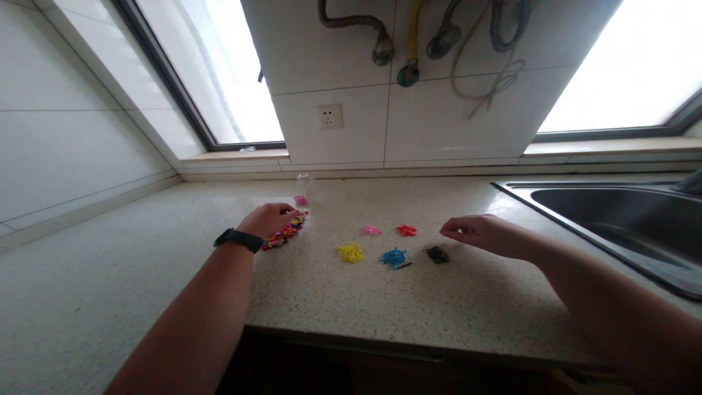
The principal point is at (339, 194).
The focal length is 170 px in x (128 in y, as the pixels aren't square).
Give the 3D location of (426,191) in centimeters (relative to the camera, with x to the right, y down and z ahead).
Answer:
(27.0, -1.4, 53.4)

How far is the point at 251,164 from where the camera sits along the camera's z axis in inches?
28.12

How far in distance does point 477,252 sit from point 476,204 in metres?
0.21

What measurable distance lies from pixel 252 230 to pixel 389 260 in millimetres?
252

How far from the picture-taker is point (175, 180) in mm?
794

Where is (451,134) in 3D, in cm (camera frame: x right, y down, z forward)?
(35.6, -25.7, 54.5)

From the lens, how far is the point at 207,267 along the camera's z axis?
0.25m

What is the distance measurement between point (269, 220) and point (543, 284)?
0.45 metres

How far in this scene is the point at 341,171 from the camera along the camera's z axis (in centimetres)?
67.9

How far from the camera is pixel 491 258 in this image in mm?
295

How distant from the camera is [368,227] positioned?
38.9 centimetres

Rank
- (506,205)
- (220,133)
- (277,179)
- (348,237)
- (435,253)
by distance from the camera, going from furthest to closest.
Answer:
1. (220,133)
2. (277,179)
3. (506,205)
4. (348,237)
5. (435,253)

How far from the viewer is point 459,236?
0.30 metres

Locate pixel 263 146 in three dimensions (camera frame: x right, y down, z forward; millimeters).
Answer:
(-362, -307, 812)

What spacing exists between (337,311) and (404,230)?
22.3 cm

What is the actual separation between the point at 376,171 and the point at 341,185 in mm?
159

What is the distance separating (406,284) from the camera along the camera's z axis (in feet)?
0.87

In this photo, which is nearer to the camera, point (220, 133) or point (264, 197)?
point (264, 197)

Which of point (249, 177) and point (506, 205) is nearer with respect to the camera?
point (506, 205)

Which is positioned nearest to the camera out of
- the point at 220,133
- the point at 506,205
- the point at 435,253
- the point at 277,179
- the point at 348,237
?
the point at 435,253

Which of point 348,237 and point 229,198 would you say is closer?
point 348,237

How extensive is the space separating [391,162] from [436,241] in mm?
409

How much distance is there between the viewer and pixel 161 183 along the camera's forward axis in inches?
30.46
